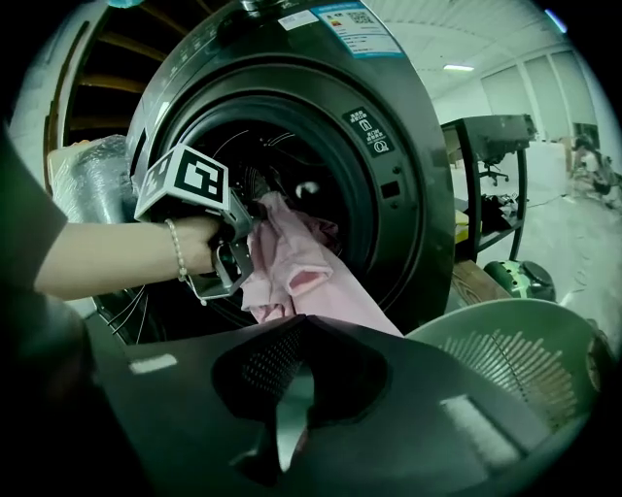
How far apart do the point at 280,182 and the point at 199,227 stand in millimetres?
528

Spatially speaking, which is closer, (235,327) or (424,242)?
(424,242)

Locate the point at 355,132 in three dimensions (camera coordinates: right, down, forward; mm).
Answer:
(47, -114, 125)

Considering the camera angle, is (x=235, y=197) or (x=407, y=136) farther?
(x=235, y=197)

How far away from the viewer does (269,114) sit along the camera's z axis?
0.13 m

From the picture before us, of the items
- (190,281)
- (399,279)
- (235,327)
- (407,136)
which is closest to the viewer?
(407,136)

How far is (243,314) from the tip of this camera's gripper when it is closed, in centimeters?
29.3

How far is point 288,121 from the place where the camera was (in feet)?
0.44

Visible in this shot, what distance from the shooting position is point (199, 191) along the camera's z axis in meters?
0.12

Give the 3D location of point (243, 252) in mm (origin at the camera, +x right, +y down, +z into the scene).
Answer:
(-85, 12, 179)

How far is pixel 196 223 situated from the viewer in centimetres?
12.7

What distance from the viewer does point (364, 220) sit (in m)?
0.17

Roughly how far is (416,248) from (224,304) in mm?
409

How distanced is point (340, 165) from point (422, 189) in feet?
0.31

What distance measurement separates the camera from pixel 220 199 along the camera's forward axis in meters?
0.14

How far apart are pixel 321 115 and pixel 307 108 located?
17 mm

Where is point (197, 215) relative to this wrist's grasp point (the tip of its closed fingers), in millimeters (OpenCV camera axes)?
(-111, -83, 25)

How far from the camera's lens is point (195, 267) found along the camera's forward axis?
12.8cm

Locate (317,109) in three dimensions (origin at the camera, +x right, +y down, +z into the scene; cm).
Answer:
(0.8, -14.0, 12.1)

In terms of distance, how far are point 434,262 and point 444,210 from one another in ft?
0.24

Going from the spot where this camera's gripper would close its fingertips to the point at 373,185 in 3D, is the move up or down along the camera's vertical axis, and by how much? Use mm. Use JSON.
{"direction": "up", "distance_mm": 117}

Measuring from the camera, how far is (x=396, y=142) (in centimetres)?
11.9

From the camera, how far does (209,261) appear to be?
143 mm

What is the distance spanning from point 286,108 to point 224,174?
0.10 meters

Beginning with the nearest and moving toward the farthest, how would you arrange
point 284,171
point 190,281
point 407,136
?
point 407,136
point 190,281
point 284,171

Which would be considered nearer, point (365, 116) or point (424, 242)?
point (365, 116)

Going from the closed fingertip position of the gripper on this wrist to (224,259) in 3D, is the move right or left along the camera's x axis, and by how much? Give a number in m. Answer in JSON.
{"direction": "left", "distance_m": 0.092}
